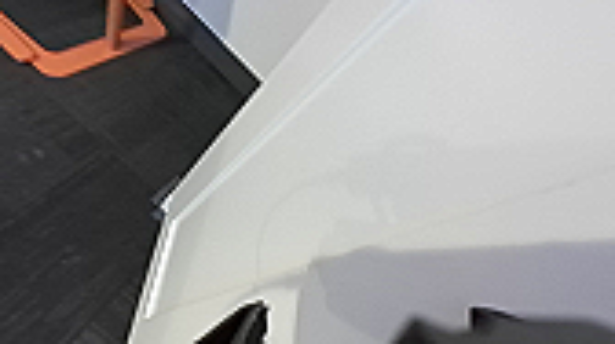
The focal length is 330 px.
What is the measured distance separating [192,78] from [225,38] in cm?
17.3

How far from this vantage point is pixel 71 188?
0.761 meters

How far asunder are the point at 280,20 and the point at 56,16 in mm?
607

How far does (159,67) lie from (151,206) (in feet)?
1.512

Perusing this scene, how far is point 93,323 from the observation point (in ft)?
2.277

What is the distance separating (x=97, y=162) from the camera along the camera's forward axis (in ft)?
2.667

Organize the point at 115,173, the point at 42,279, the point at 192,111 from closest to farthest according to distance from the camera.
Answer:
1. the point at 42,279
2. the point at 115,173
3. the point at 192,111

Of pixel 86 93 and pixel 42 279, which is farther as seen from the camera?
pixel 86 93

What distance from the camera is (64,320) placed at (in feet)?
2.192

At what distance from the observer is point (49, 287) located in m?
0.673

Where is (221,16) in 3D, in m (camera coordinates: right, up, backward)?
(-0.261, 0.526, -1.044)

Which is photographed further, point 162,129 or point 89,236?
point 162,129

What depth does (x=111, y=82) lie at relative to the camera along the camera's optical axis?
91.4cm

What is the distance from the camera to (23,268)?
66.0 centimetres

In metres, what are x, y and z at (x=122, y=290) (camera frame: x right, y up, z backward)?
(-0.412, -0.251, -0.746)

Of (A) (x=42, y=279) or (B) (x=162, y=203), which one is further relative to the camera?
(B) (x=162, y=203)

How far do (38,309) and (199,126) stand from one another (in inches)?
24.04

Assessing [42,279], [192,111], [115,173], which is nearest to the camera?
[42,279]

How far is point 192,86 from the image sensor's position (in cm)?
107.6

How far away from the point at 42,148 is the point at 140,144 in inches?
8.48

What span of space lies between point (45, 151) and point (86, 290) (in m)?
0.335

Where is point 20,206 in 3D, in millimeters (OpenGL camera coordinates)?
(-602, -55, -693)

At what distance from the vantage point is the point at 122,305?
736 millimetres
